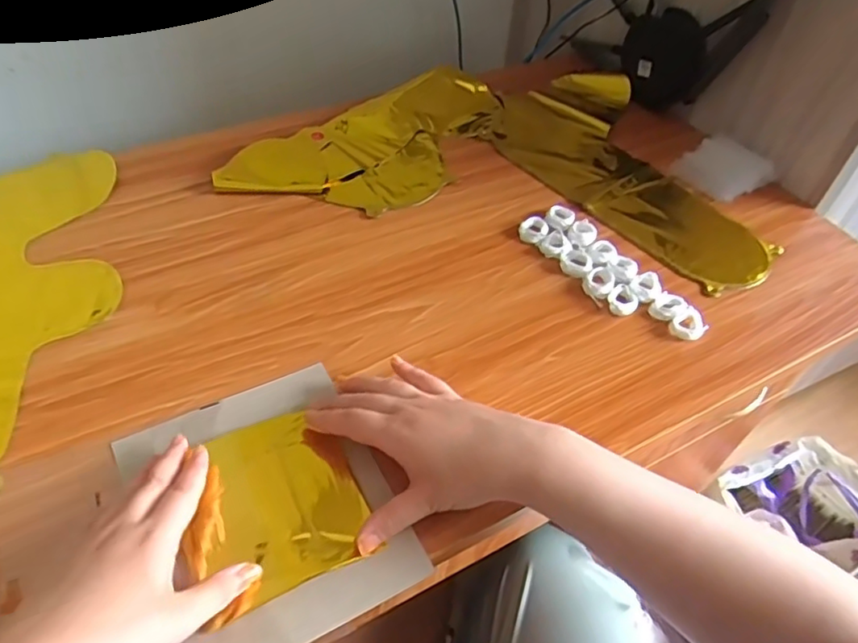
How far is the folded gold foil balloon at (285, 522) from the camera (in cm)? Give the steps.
Endpoints: (177, 566), (361, 491)
Actual size: about 13.6 cm
Size in the image = sqrt((361 - 177)^2 + (566 - 491)^2) = 199 px
Focal length: about 600 px
Distance = focal length * actual size / size in the image = 600 * 13.6 / 199 = 41.0 cm
